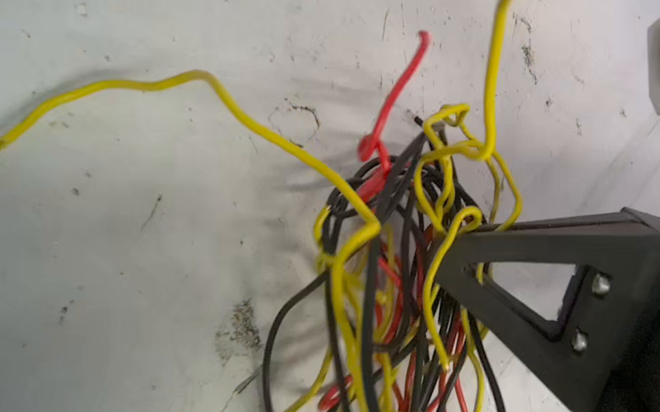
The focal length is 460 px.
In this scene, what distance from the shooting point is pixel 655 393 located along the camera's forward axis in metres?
0.13

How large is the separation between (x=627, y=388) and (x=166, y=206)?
0.556ft

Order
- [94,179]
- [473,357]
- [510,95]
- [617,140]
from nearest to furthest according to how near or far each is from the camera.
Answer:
[94,179] → [473,357] → [510,95] → [617,140]

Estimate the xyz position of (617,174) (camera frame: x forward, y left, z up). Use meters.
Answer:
(0.388, -0.256, 0.026)

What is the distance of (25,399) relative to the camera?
14.0 cm

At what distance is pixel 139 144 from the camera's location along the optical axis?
0.565 feet

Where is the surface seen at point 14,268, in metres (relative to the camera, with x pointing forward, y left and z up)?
(0.146, 0.091, -0.018)

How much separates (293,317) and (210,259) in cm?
4.0

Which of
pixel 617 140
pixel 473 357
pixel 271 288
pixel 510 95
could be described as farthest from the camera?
pixel 617 140

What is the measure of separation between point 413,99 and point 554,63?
0.17 meters

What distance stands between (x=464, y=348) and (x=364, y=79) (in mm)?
132

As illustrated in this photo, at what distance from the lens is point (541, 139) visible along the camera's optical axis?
324 millimetres

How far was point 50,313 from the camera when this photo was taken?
0.485 ft

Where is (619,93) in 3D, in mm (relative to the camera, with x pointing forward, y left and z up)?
(421, -276, 100)

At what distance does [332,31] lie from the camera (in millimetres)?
232

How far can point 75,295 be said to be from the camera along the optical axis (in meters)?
0.15

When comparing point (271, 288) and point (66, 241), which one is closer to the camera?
point (66, 241)

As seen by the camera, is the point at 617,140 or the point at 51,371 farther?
the point at 617,140

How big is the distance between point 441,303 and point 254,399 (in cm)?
8.4

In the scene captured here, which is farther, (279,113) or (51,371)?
(279,113)

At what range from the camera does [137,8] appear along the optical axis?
0.18 meters

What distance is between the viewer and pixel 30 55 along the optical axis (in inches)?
6.33

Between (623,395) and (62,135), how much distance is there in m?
0.20
